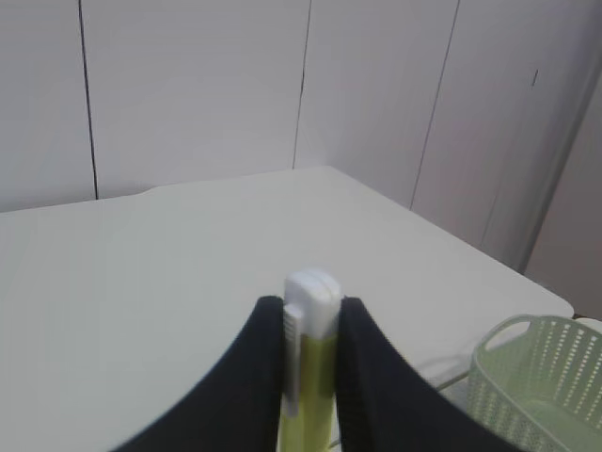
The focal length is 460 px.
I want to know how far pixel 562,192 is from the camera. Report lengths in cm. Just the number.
161.2
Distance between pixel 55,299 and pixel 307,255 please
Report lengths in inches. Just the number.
13.0
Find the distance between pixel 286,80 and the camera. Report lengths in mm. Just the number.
890
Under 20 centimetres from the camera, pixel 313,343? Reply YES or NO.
YES
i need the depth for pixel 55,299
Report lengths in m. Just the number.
0.541
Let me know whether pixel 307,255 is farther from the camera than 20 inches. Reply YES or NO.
YES
